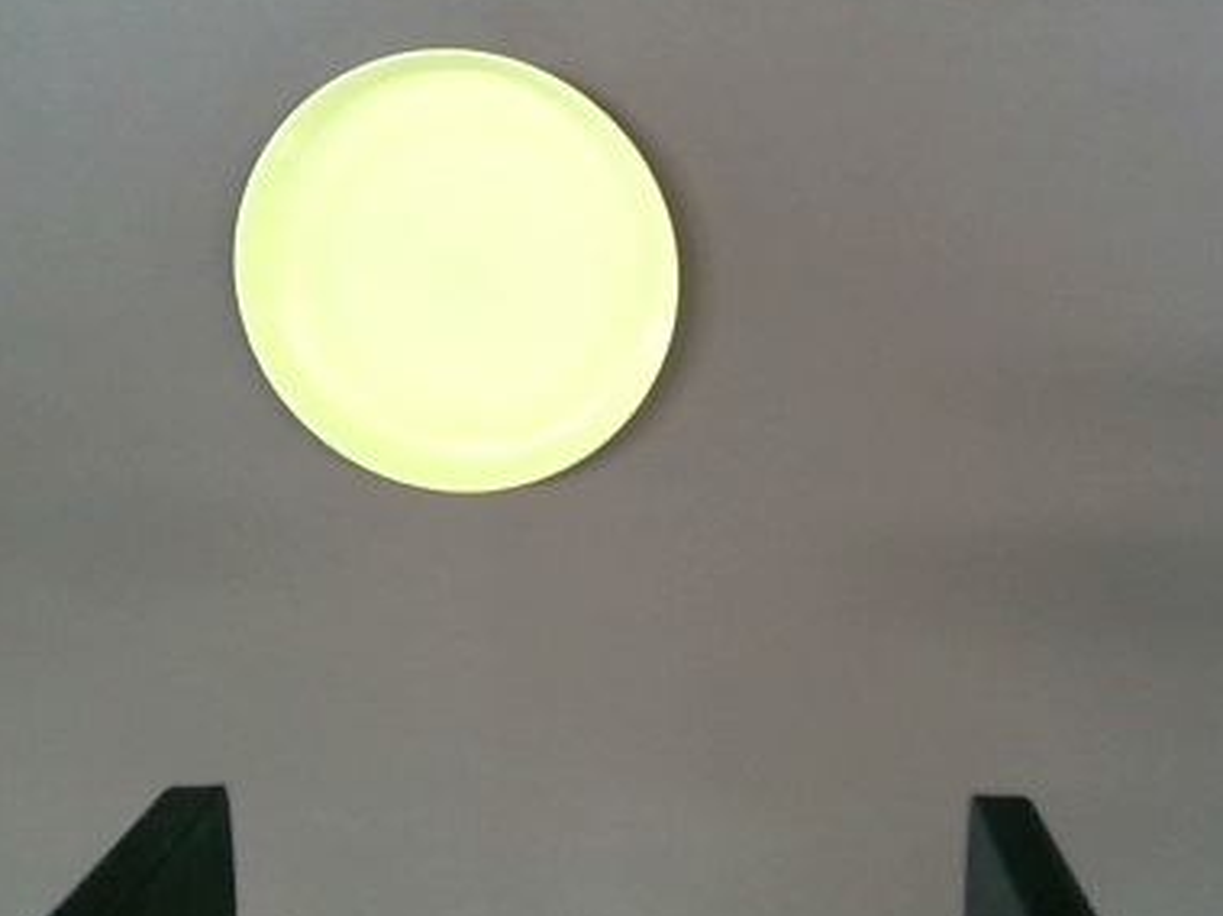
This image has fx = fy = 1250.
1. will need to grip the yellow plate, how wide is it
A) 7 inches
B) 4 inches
A) 7 inches
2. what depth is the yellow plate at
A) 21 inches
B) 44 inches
A) 21 inches
